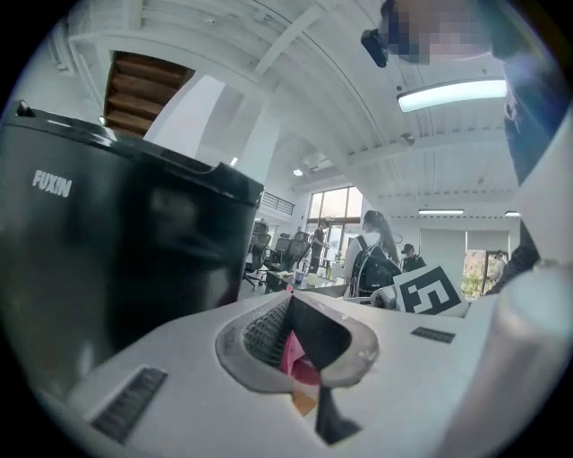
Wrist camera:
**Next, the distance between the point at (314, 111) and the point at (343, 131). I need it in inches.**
21.4 inches or so.

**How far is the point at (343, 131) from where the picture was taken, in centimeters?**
The camera is 173.3 centimeters from the point at (343, 131).

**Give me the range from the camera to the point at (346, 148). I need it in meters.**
The camera is 2.041 meters from the point at (346, 148).

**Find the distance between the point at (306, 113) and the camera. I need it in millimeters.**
I'd estimate 1449 millimeters.

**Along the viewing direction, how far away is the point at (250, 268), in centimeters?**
222.8 centimeters or so.

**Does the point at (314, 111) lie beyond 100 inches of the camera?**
No.

